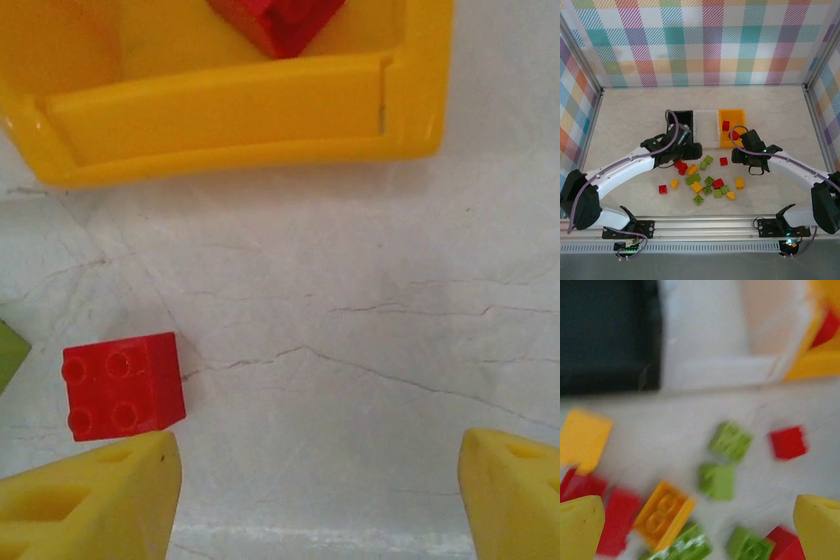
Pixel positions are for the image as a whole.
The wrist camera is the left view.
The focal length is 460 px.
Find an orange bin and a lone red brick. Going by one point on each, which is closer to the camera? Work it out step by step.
Orange bin: at (234, 117), depth: about 12.1 cm
Lone red brick: at (123, 385), depth: about 14.7 cm
Comparison: 12.1 < 14.7
Answer: orange bin
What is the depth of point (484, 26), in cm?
14.8
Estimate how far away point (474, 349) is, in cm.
14.5
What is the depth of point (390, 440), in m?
0.150
